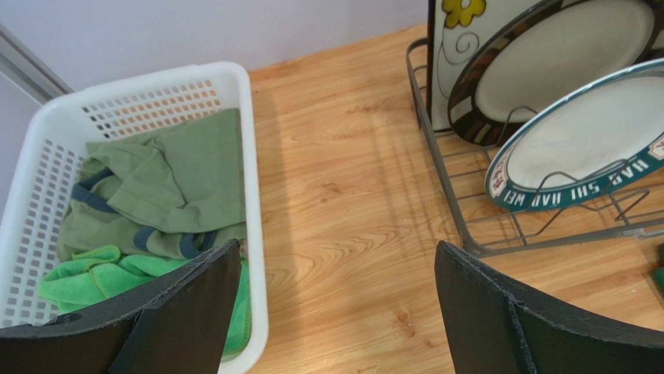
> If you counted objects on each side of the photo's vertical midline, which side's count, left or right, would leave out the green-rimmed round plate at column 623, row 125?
Left
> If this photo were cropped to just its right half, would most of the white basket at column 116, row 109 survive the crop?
No
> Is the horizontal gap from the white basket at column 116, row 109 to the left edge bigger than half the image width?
No
